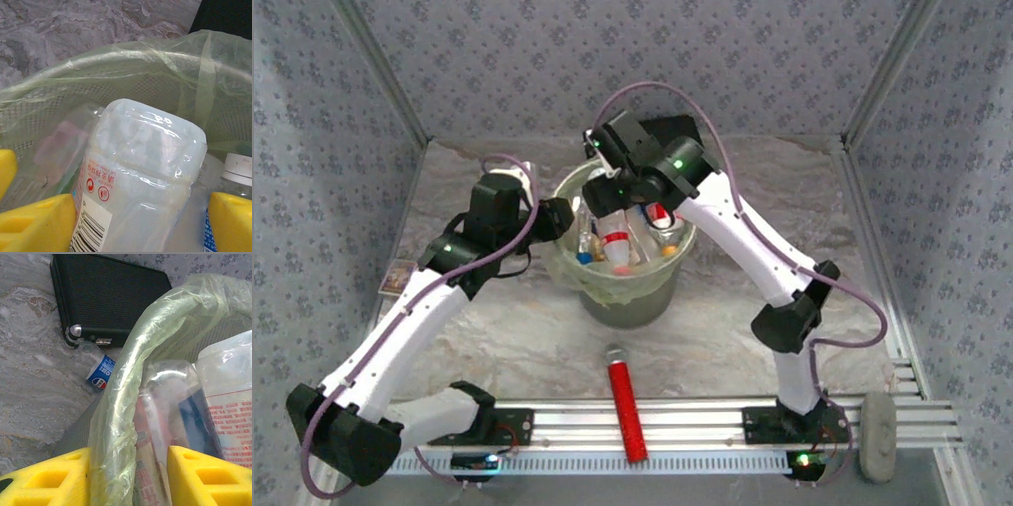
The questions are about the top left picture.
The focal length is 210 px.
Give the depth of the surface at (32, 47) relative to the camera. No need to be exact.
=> ~46 cm
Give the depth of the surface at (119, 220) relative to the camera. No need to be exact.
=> ~8 cm
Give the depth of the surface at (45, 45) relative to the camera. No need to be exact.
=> ~46 cm
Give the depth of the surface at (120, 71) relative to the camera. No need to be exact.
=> ~12 cm
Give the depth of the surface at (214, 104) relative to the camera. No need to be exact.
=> ~13 cm
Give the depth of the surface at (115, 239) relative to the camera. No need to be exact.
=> ~8 cm
